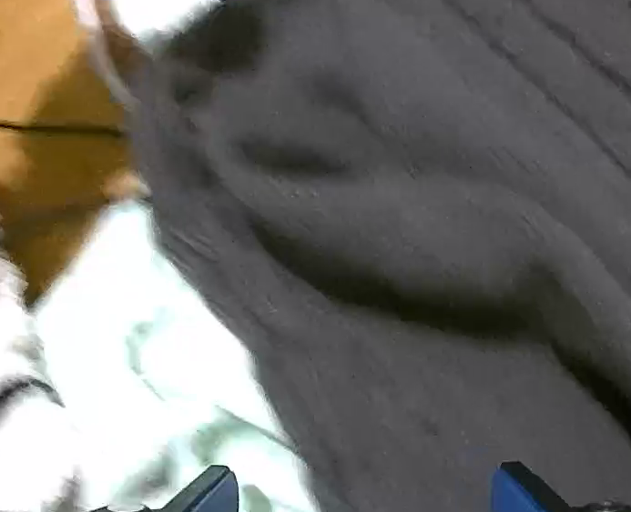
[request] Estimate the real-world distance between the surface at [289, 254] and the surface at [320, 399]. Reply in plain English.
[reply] Looks like 4.9 centimetres.
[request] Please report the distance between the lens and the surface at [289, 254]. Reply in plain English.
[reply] 22.0 centimetres, roughly.
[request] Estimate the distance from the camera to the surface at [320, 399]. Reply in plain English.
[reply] Depth: 19.9 centimetres.
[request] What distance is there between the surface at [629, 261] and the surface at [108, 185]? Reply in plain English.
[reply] I get 21.2 centimetres.
